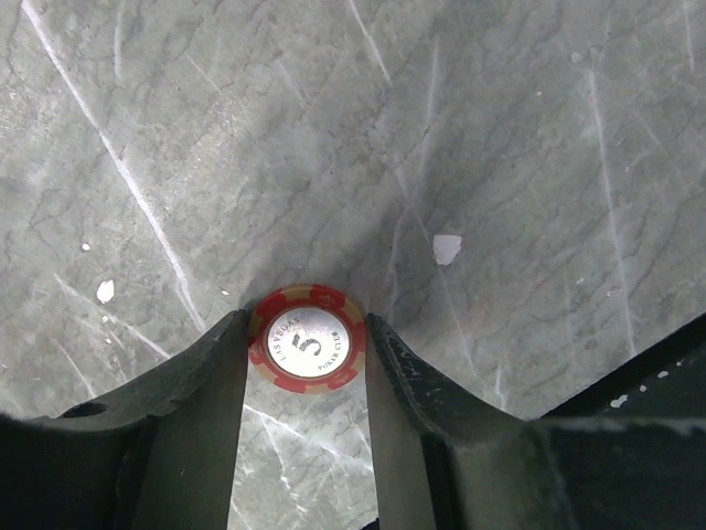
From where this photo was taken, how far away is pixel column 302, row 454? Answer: 17.5 cm
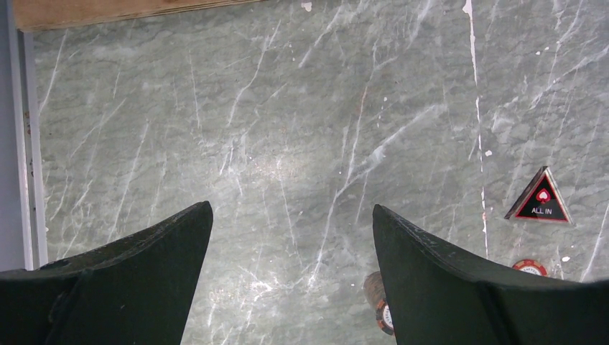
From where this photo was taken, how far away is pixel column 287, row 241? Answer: 34.8 cm
